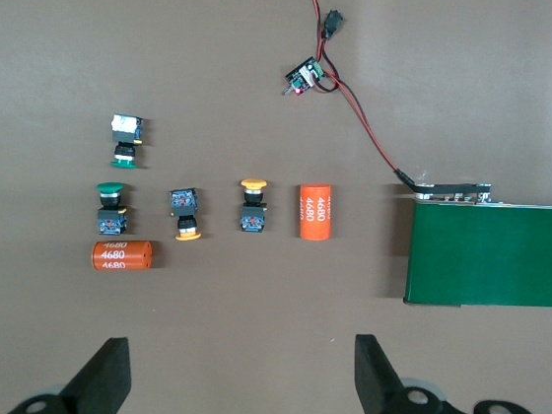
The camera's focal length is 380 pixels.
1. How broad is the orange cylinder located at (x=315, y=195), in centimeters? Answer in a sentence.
The span of the orange cylinder located at (x=315, y=195) from edge to edge is 4.5 centimeters.
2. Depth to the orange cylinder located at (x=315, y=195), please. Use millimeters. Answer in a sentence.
In camera coordinates, the orange cylinder located at (x=315, y=195) has a depth of 561 millimeters.
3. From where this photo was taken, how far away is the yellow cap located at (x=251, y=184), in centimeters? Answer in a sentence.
From where the picture was taken, the yellow cap located at (x=251, y=184) is about 57.2 centimeters away.
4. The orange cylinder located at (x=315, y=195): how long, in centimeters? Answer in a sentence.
The maximum extent of the orange cylinder located at (x=315, y=195) is roughly 8.4 centimeters.
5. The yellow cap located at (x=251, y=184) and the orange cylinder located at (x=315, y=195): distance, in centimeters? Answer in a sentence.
The real-world distance between the yellow cap located at (x=251, y=184) and the orange cylinder located at (x=315, y=195) is approximately 9.6 centimeters.
